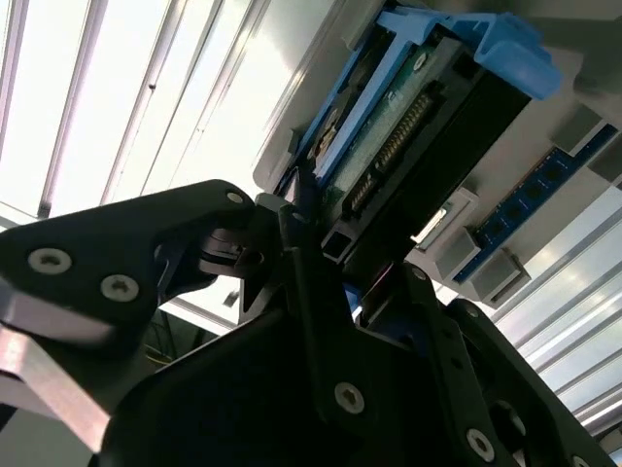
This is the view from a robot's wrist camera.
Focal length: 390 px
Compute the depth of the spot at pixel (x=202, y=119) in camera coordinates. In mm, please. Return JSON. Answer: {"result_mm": 252}
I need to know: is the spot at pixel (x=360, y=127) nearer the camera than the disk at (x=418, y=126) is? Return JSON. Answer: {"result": false}
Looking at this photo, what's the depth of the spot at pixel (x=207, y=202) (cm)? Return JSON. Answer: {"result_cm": 10.0}
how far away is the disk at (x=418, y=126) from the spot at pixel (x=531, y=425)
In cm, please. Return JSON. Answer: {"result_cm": 7.6}
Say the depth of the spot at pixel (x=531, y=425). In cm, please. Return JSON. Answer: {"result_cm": 8.8}
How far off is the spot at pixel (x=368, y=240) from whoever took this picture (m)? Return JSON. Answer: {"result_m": 0.108}
